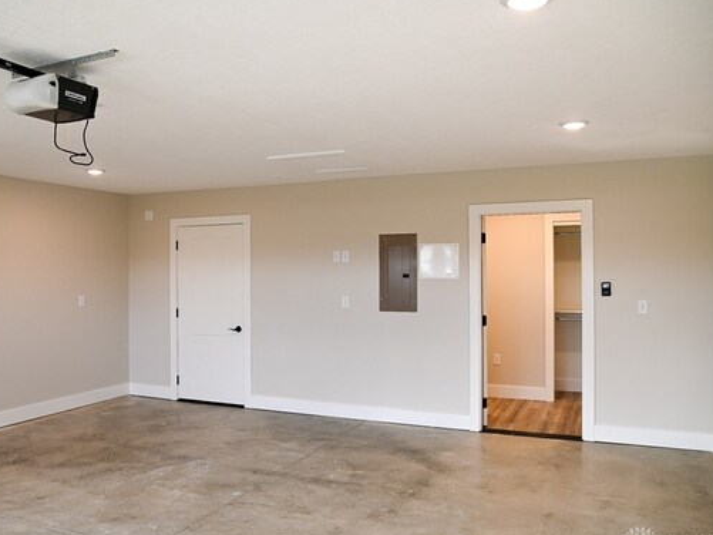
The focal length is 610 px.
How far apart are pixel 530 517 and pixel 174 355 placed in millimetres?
4531

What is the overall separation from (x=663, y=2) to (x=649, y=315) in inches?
141

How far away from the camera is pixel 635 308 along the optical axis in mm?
5240

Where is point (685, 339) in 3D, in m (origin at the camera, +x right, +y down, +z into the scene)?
(2.65, 0.58, 5.10)

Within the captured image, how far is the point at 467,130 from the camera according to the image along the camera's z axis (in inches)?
159

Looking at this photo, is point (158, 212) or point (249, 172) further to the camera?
point (158, 212)

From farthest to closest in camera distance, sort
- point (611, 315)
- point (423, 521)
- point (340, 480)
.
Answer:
point (611, 315) → point (340, 480) → point (423, 521)

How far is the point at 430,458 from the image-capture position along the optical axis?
15.8 ft

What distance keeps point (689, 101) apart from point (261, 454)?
382 cm

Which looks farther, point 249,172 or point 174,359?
point 174,359

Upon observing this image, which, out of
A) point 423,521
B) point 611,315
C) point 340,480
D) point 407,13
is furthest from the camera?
point 611,315

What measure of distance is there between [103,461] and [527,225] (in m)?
5.04

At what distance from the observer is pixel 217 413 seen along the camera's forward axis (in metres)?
6.32

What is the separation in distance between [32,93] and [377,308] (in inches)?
158

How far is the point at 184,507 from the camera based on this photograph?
3.80m

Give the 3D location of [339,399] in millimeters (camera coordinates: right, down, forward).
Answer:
(-178, 1329, 6181)

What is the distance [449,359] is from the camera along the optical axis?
5767mm

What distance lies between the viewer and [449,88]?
3.11 m

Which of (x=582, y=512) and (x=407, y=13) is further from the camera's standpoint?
(x=582, y=512)

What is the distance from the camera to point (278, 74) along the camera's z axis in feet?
9.33

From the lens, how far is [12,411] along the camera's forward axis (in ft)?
18.8

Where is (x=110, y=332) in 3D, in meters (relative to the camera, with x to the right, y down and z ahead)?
(-2.84, 0.75, 6.91)

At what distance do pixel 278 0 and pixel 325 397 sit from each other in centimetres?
475
